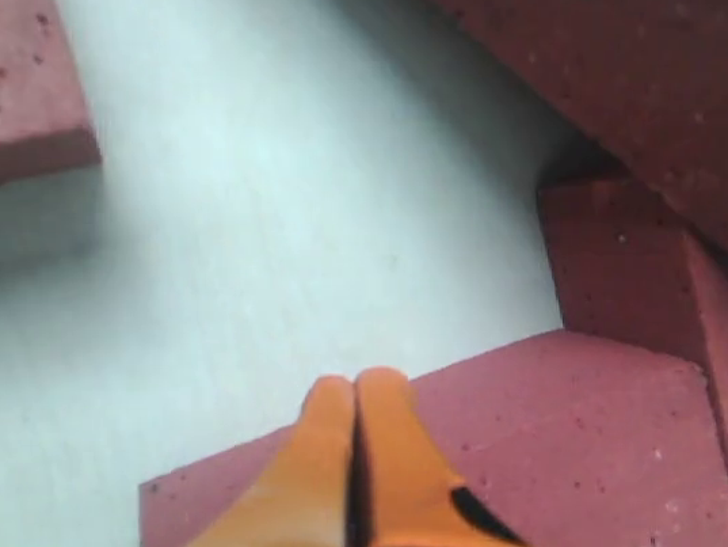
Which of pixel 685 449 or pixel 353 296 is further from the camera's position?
pixel 353 296

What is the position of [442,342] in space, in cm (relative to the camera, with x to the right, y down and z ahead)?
(2.0, 1.8, 17.2)

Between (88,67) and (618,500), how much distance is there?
0.459 ft

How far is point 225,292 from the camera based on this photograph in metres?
0.155

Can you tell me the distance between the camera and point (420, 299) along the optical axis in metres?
0.170

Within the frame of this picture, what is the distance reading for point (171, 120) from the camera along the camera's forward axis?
14.6 centimetres

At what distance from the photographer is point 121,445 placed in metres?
0.147

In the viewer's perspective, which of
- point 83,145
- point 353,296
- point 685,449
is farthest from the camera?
point 353,296

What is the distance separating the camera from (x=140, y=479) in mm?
149

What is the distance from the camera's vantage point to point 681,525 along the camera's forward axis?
13.8 centimetres

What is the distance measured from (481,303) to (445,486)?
9.6 centimetres

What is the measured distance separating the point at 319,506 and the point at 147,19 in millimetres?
114

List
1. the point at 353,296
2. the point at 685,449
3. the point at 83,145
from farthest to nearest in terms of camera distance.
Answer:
1. the point at 353,296
2. the point at 685,449
3. the point at 83,145

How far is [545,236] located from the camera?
182mm

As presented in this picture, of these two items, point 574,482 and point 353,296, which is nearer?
point 574,482

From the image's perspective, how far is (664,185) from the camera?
0.134 m

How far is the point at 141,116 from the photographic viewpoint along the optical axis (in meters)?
0.144

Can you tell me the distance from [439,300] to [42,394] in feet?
0.305

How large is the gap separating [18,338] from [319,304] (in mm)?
65

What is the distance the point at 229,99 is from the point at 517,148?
2.99 inches

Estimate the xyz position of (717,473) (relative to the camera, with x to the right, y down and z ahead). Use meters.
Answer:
(0.073, 0.041, 0.141)

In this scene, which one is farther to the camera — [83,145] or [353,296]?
[353,296]

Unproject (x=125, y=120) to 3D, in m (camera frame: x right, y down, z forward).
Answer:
(-0.051, -0.033, 0.143)
